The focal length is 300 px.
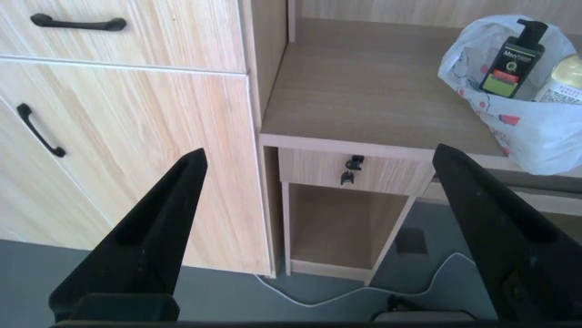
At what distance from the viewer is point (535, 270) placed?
0.242 feet

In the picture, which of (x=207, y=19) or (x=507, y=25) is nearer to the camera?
(x=207, y=19)

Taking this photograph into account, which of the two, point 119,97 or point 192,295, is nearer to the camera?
point 119,97

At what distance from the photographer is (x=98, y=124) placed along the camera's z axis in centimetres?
55.2

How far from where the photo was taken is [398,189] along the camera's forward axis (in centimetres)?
60.1

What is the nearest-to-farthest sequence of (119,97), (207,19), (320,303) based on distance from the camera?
(207,19) < (119,97) < (320,303)

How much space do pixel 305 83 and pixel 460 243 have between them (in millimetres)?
940

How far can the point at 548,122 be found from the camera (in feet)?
1.370

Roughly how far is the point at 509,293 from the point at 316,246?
95.8 centimetres

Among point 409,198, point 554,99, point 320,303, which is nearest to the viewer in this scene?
point 554,99

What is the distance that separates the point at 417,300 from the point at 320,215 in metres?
0.440

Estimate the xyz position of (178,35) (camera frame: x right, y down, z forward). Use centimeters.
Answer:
(-15.1, -18.1, 39.7)

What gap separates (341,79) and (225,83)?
27.2 centimetres

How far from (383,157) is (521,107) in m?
0.208

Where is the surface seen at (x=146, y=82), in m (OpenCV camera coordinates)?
(-0.226, -0.137, 0.462)

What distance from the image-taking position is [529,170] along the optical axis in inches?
18.09

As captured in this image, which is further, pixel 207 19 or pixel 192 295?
pixel 192 295

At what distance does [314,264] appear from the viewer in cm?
99.0

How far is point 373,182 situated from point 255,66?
1.057ft

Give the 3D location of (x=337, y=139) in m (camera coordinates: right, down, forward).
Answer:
(0.079, -0.051, 0.501)

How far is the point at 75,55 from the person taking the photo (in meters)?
0.443

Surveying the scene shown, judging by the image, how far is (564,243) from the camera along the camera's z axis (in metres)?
0.076

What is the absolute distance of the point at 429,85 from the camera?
609 millimetres
